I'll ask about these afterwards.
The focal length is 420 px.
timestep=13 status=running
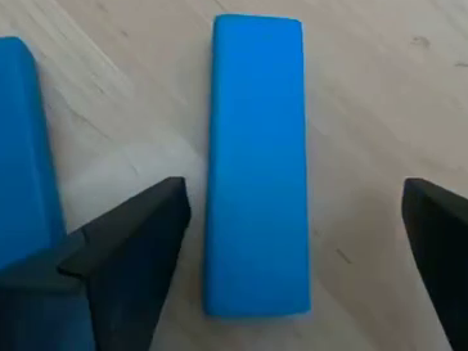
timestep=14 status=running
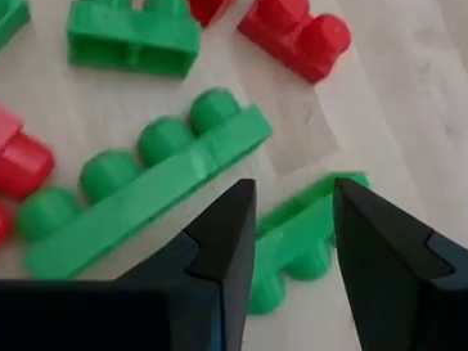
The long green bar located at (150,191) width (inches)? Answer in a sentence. I'd estimate 0.8 inches.
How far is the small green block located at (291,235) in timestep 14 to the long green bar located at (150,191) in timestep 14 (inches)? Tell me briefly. Roughly 2.9 inches in a straight line.
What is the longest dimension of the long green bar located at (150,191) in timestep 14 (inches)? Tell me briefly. Best guess, 5.0 inches.
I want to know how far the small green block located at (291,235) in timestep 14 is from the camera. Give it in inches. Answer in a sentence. It's roughly 8.3 inches from the lens.
